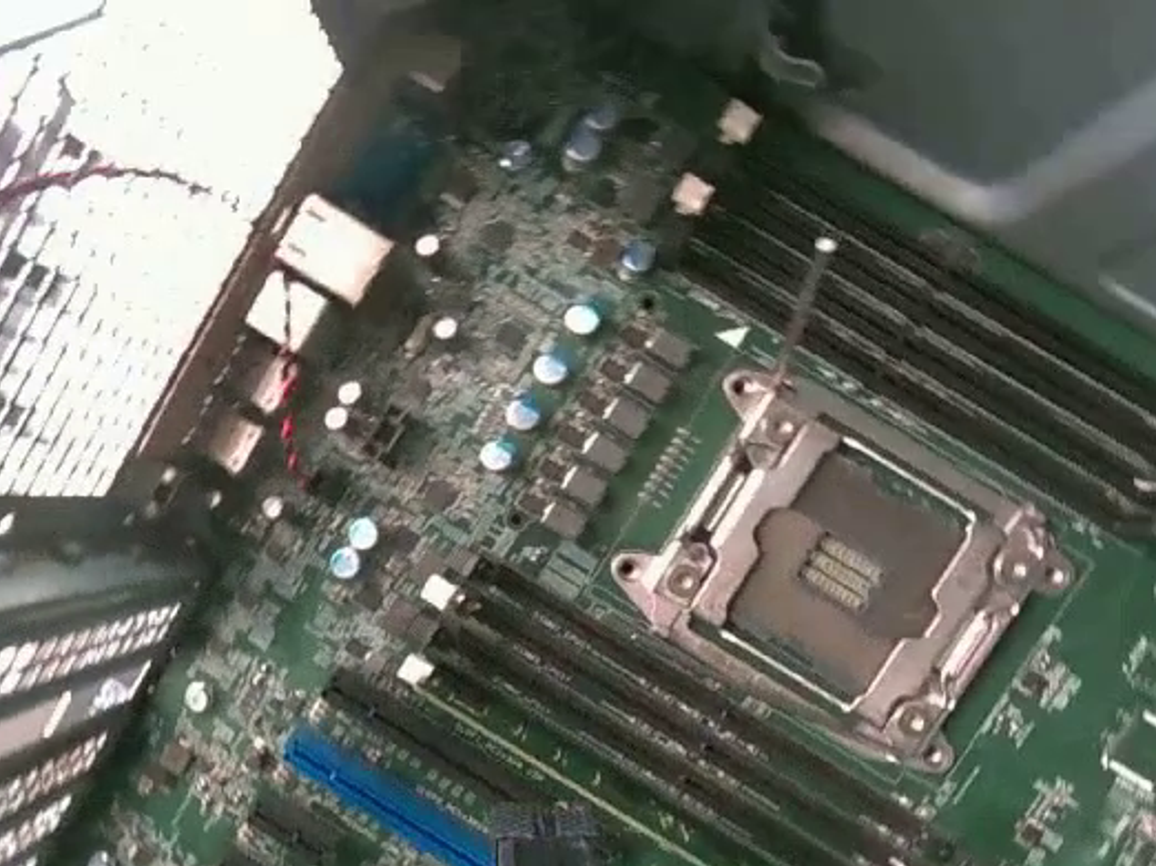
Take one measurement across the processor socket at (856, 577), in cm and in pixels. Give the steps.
Actual span: about 8.4 cm
Opposite edges: (703, 490), (988, 652)
Span in the image = sqrt((988 - 703)^2 + (652 - 490)^2) = 328 px
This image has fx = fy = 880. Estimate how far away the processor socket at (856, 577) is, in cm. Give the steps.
Depth = focal length * actual span / span in the image = 880 * 8.4 / 328 = 22.5 cm
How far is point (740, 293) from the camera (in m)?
0.23
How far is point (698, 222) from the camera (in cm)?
22.3
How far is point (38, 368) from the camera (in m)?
0.15
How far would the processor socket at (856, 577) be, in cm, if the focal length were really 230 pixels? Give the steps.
Depth = focal length * actual span / span in the image = 230 * 8.4 / 328 = 5.9 cm
